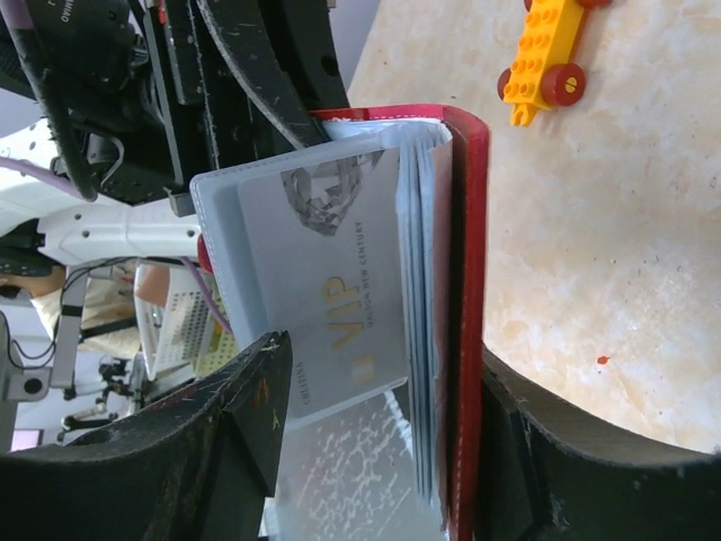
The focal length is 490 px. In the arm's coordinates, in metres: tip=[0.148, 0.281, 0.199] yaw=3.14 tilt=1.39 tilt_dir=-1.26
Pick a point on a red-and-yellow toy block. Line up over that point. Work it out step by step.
Red-and-yellow toy block: pixel (543, 81)
Where the gripper would land: (366, 341)
Offset right in the picture ~ -0.038 m (as if seen from straight overhead; perspective puts the point's pixel right of the landing spot)
Offset up in the picture ~ 0.197 m
Picture right, in the arm's axes = (cos(yaw), sin(yaw)) = (cos(3.14), sin(3.14)) = (-1.000, 0.002)
Picture up, in the arm's axes = (-sin(yaw), cos(yaw)) = (-0.002, -1.000)
Move = offset right * picture right + offset up * picture up = -0.038 * (-1.000, 0.002) + 0.197 * (-0.002, -1.000) = (0.038, -0.197) m
Target = tip + move = (0.148, 0.281) + (0.038, -0.197) = (0.186, 0.084) m
Length of the move = sqrt(0.038**2 + (-0.197)**2) = 0.201 m
Lined up before the move (within 0.02 m)? 0.201 >= 0.02, so no
